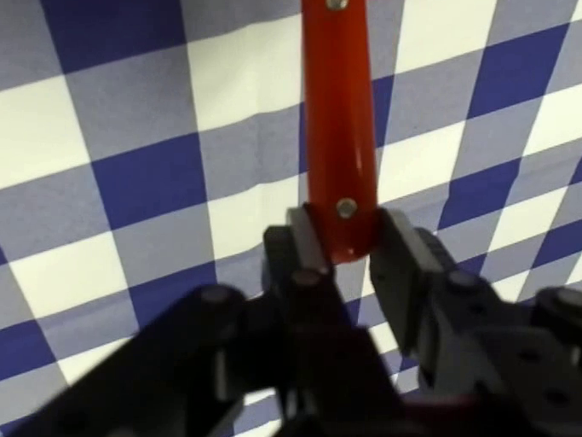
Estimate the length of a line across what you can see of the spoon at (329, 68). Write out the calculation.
Real span ≈ 1.7 cm
Edges: (302, 70), (370, 66)
Span in the image = sqrt((370 - 302)^2 + (70 - 66)^2) = 68 px
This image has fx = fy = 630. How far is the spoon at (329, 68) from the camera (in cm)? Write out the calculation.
Depth = focal length * real span / span in the image = 630 * 1.7 / 68 = 15.8 cm
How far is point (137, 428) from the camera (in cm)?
8.8
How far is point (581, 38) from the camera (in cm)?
28.4
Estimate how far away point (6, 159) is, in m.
0.225
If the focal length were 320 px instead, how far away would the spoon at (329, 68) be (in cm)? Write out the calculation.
Depth = focal length * real span / span in the image = 320 * 1.7 / 68 = 8.0 cm
